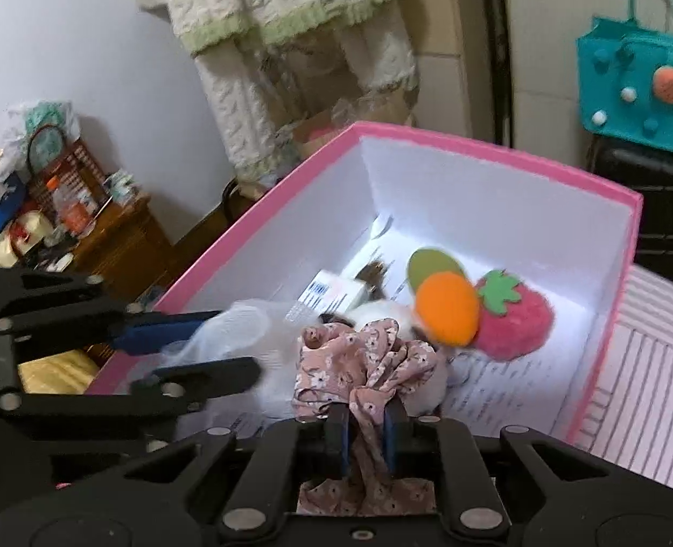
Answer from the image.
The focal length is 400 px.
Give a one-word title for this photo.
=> Gripping
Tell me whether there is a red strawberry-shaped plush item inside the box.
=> Yes, a red strawberry-shaped plush item is in the box.
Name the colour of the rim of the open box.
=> Bright pink
Estimate depth: the surface at (257, 537). Give it in metres. Roughly is fine. Format: JSON
=> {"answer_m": 0.05}
What depth does the camera see the printed papers at (503, 392) at (metres)? Roughly is fine. Format: JSON
=> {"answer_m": 0.23}
